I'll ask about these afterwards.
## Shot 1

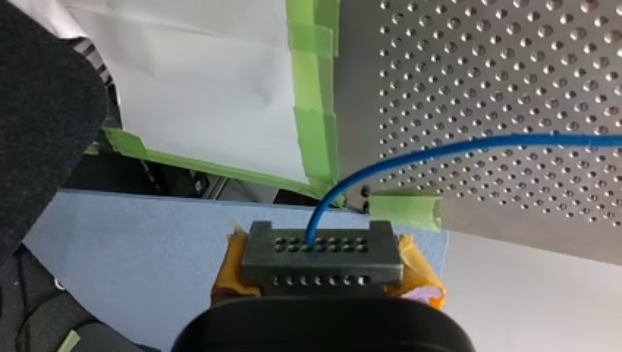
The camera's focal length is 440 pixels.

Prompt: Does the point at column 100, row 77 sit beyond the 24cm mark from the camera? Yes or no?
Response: yes

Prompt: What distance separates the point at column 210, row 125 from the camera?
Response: roughly 51cm

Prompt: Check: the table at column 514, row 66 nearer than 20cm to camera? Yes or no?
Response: no

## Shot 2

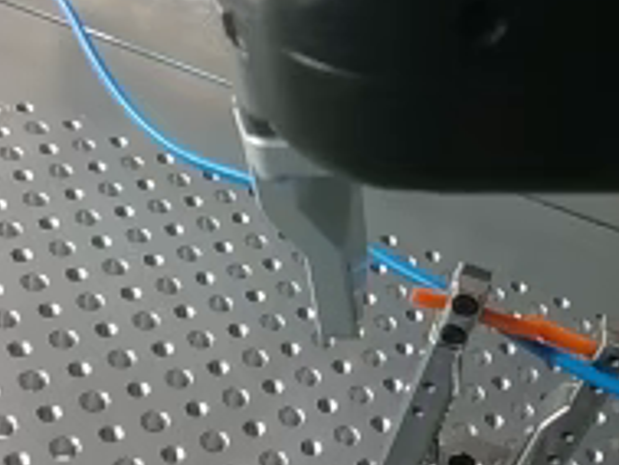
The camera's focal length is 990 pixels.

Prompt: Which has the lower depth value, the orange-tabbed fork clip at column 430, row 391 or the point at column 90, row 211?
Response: the orange-tabbed fork clip at column 430, row 391

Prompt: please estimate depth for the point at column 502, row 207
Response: roughly 46cm

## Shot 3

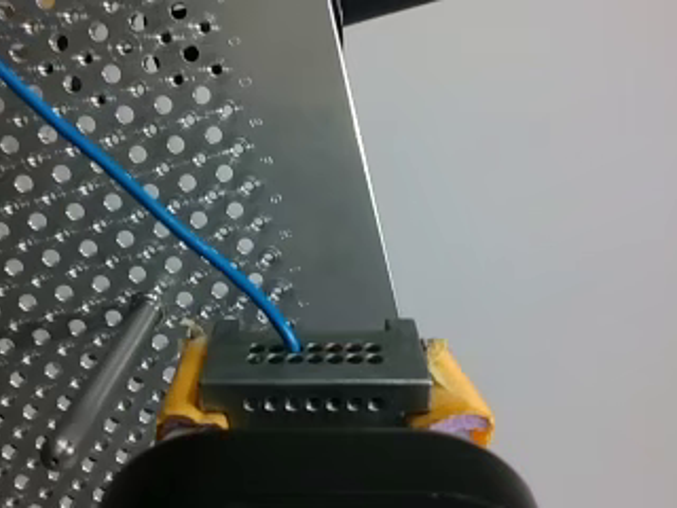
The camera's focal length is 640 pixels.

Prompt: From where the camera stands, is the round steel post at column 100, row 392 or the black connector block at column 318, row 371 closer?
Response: the black connector block

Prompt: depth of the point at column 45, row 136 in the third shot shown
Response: roughly 32cm

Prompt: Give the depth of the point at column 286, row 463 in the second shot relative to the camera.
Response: roughly 33cm

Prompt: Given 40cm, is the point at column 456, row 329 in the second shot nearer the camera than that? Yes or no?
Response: yes

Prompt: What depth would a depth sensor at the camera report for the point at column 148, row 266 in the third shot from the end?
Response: roughly 69cm

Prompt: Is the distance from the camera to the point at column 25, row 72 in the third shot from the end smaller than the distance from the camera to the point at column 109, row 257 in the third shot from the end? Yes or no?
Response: yes

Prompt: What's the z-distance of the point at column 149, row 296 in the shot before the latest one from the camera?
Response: roughly 37cm

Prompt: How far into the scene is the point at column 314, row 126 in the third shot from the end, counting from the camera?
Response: roughly 45cm

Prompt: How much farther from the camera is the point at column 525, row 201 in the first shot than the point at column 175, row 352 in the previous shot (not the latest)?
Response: 7cm

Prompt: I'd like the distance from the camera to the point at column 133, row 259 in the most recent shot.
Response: roughly 34cm

